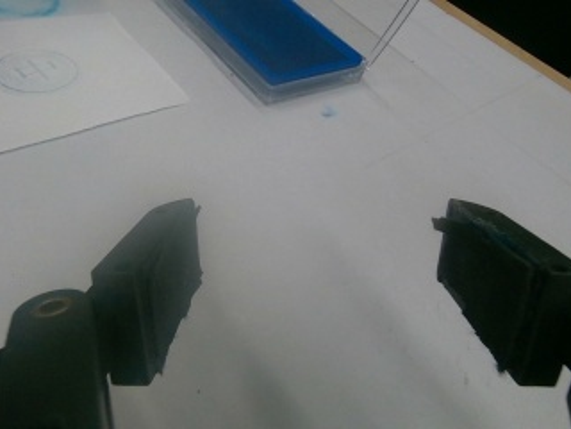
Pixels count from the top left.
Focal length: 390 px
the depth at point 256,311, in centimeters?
15.1 centimeters

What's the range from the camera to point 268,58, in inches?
9.5 inches

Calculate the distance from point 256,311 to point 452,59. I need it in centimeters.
31.2 centimeters

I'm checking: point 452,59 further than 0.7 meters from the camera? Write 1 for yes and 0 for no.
0

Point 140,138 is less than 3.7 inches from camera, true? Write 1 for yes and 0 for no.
0

